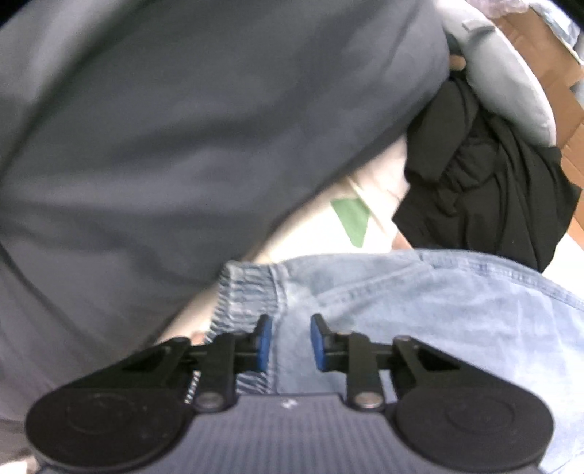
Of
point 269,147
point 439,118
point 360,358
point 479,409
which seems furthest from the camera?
point 439,118

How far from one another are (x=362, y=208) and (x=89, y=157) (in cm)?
22.7

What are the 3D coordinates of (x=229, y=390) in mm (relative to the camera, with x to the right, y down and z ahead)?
(-16, 36, 62)

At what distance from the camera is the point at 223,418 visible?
52 mm

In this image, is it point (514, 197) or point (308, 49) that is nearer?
point (308, 49)

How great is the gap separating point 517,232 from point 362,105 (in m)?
0.199

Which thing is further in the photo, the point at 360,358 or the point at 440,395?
the point at 360,358

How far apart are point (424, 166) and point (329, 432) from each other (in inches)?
9.36

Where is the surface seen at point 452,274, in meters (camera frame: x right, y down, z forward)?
(0.135, 0.018, 0.198)

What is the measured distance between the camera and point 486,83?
0.187 meters

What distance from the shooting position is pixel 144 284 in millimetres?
148

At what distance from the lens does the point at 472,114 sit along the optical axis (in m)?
0.199

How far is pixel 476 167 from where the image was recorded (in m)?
0.209

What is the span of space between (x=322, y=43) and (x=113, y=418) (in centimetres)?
18.5

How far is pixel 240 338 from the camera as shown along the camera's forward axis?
0.325 ft

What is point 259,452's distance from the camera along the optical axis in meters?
0.043

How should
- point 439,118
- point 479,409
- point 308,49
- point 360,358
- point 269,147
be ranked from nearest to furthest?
point 479,409, point 360,358, point 308,49, point 269,147, point 439,118

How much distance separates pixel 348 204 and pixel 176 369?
0.216 m

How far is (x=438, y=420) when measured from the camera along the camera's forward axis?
1.82 inches

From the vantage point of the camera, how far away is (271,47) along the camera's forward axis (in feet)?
0.354

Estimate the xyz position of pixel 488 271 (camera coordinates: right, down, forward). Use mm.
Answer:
(180, 16, 201)

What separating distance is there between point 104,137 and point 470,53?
0.324m

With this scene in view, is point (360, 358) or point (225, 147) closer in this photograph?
point (360, 358)
